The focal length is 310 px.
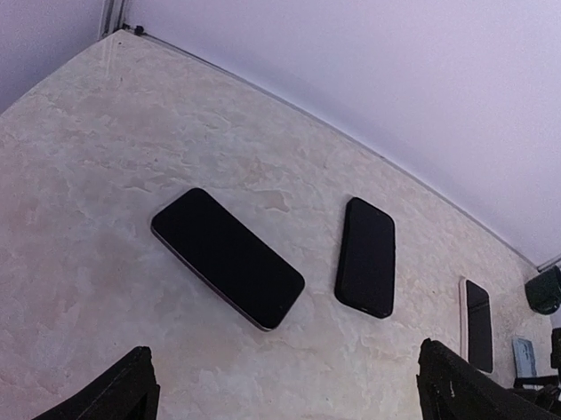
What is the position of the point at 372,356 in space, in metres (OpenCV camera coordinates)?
(0.097, 0.154, 0.295)

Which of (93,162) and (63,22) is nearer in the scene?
(93,162)

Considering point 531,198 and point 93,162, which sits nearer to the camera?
point 93,162

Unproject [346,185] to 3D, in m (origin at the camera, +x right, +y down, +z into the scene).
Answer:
(0.091, -0.034, 0.427)

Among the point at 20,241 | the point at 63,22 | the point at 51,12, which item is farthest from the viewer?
the point at 63,22

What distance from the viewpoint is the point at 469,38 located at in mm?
344

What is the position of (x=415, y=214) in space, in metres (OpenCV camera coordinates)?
(0.215, 0.007, 0.471)

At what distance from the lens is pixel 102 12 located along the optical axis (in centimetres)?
37.7

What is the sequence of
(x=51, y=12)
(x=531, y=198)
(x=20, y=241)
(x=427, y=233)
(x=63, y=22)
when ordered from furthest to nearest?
(x=531, y=198) > (x=427, y=233) > (x=63, y=22) > (x=51, y=12) > (x=20, y=241)

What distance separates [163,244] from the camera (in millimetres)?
265

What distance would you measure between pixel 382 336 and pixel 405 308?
2.35 inches

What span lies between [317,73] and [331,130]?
0.094 metres

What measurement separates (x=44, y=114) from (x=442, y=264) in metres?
0.571

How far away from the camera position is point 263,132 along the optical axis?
41.0cm

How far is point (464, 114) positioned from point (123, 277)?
52.2cm

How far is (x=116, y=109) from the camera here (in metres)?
0.321

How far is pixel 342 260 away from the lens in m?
0.338

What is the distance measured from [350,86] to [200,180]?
285 mm

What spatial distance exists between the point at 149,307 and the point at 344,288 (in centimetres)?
19.1

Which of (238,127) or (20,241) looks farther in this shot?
(238,127)

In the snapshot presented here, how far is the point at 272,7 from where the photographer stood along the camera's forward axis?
1.241ft

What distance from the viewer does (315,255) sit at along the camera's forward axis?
0.336 meters

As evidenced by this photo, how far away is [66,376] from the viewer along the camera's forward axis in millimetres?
169
